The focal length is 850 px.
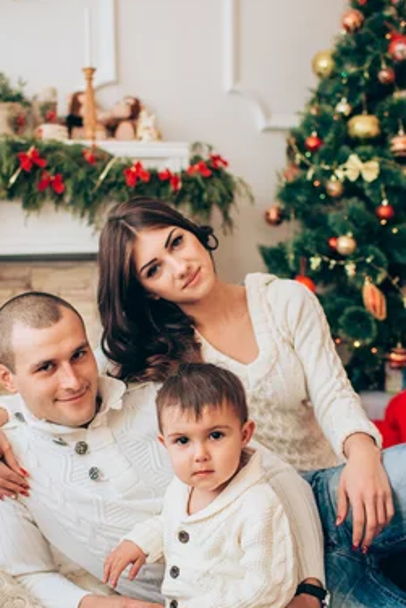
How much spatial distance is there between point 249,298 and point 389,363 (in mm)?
1595

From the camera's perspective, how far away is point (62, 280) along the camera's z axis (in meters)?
3.55

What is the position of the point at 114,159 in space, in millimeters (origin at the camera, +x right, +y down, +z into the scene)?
(-334, -540, 3231)

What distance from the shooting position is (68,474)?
1656 millimetres

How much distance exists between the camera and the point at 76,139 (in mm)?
3336

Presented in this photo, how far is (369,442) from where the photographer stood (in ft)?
5.18

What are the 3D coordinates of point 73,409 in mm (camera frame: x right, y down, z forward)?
(-248, 203, 1612)

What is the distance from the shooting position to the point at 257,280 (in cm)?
194

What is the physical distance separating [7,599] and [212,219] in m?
2.41

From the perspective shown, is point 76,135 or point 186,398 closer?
point 186,398

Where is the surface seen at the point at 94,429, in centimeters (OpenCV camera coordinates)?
(-22, 25, 168)

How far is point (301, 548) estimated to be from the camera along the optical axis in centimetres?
152

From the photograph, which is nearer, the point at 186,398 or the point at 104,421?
the point at 186,398

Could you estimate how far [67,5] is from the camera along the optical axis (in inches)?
142

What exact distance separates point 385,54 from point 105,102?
1.17m

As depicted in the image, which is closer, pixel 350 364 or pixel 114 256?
pixel 114 256

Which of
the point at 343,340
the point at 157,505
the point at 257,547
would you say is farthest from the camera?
the point at 343,340

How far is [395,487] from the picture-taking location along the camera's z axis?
1.52 metres

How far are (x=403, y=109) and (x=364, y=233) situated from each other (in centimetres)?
49

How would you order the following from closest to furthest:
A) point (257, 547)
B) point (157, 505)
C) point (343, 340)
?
point (257, 547) → point (157, 505) → point (343, 340)

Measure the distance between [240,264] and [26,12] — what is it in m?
1.40

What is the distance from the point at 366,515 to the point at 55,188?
202cm

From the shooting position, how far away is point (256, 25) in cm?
392
